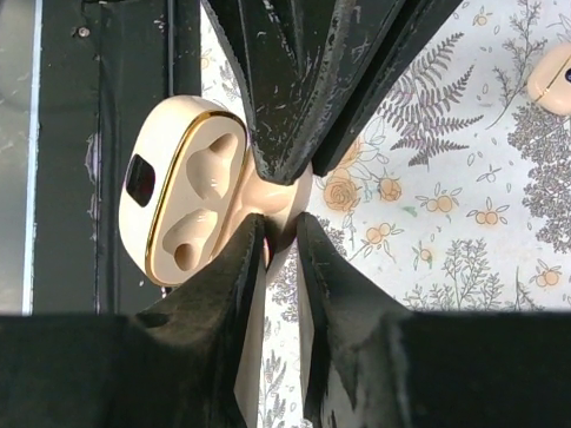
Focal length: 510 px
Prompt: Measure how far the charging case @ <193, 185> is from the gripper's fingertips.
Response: I'd put it at 28 mm.

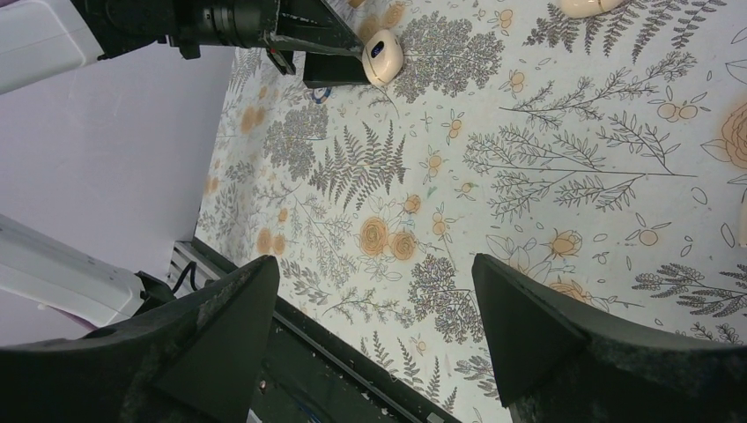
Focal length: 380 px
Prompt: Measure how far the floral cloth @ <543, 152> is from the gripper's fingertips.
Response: I'd put it at 187 mm.

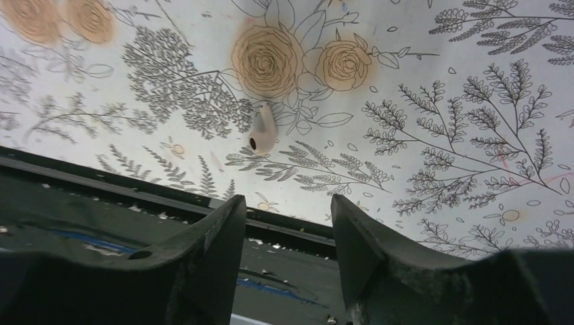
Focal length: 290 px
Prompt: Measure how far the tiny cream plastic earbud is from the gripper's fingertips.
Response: I'd put it at 50 mm.

